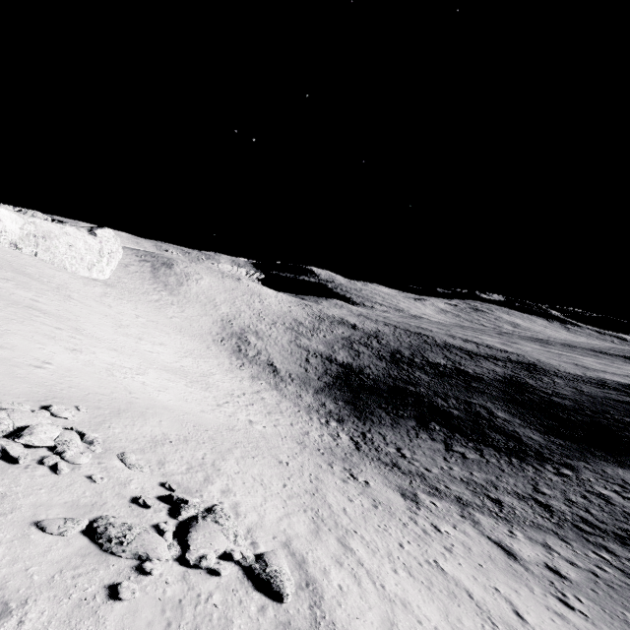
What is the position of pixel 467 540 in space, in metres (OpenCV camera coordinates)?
(8.12, 12.06, 16.81)

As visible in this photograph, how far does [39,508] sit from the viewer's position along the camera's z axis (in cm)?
851

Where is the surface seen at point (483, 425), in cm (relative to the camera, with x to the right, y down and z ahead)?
(2142, 1405, 3997)

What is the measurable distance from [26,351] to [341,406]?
115 feet

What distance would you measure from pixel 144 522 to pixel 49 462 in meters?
3.81

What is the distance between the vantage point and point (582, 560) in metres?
16.7

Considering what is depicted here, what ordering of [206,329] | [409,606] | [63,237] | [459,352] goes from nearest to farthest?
[409,606]
[63,237]
[206,329]
[459,352]

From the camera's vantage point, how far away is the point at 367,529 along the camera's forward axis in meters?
15.5

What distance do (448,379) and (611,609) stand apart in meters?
45.7

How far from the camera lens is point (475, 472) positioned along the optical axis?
28.3 m

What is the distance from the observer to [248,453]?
20.7 m

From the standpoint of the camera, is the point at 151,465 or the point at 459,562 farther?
the point at 459,562

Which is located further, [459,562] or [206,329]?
[206,329]

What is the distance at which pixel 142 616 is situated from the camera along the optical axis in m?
6.75

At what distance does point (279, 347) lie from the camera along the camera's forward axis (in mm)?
59344

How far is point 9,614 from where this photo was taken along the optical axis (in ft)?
18.9

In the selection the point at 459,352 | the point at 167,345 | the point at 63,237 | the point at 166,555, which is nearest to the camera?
the point at 166,555

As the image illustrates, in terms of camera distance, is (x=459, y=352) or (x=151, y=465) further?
(x=459, y=352)

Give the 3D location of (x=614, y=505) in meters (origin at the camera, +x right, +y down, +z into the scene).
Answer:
(22.87, 14.53, 24.03)

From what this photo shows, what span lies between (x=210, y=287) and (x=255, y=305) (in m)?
11.4

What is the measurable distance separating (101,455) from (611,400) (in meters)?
67.9

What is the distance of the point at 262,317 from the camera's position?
71562 mm

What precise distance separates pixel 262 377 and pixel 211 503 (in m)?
35.7
